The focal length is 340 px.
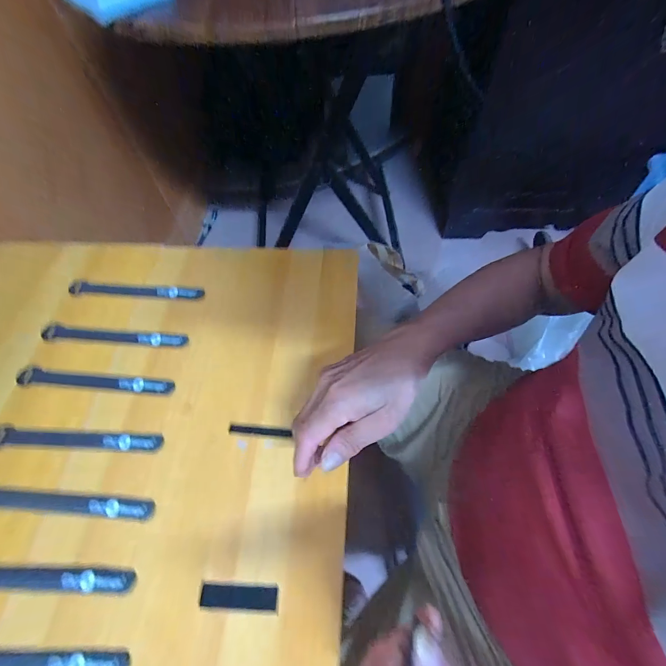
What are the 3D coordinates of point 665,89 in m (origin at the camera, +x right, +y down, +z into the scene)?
(0.813, -0.596, 0.824)

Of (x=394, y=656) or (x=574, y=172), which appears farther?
(x=574, y=172)

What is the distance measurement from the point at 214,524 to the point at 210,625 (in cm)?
7.6

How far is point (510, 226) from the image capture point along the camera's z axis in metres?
1.140

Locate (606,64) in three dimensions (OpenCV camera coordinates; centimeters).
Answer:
(60.8, -59.7, 75.0)

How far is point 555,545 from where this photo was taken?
27.4 cm

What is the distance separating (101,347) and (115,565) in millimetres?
248

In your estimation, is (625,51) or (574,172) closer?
(625,51)

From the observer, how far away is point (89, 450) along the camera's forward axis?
365 millimetres

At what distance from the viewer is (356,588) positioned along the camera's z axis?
0.684m

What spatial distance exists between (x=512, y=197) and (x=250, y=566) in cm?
116.0

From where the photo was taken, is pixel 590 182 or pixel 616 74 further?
pixel 590 182

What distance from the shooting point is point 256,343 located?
42.2cm

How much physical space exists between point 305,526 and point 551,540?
8.27 inches

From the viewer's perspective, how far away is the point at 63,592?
11.96 inches

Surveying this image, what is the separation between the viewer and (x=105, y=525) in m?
0.329

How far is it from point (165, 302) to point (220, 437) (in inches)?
8.37

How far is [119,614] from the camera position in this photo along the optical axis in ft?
0.967

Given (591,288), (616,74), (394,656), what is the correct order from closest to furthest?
(394,656), (591,288), (616,74)

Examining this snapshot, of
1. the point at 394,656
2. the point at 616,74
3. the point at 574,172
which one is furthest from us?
the point at 574,172

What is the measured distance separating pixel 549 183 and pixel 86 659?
52.45 inches

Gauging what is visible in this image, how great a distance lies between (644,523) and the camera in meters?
0.202

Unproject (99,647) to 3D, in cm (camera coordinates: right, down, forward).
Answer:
(-19.7, 26.6, 28.6)
